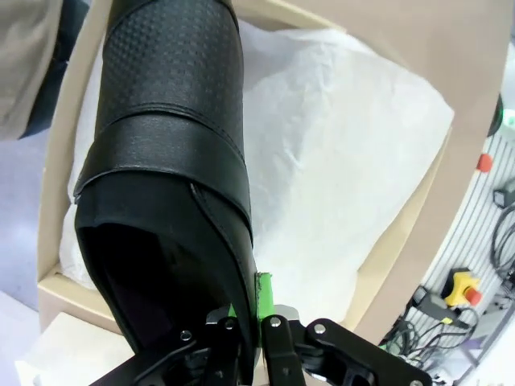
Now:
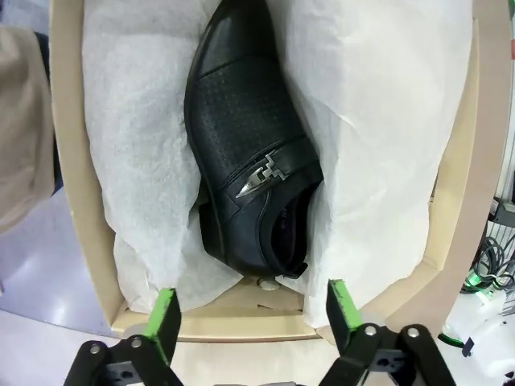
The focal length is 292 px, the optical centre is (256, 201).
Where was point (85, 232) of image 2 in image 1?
[49, 191]
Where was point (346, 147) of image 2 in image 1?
[289, 198]
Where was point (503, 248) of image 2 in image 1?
[420, 335]
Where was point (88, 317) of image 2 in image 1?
[9, 276]
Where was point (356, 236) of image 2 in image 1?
[276, 276]
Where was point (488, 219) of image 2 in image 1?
[411, 303]
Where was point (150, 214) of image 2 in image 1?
hidden
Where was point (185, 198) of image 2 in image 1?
hidden
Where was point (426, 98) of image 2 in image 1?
[376, 180]
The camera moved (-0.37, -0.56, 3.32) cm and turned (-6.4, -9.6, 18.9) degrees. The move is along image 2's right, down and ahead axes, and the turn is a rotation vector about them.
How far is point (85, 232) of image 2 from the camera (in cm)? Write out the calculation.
Match in image 1: (49, 191)
Lens distortion: too large to triangulate
Estimated depth ≈ 22.5 cm
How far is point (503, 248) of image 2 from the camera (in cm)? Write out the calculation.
Match in image 1: (420, 335)
Lens distortion: too large to triangulate
Estimated depth ≈ 53.0 cm
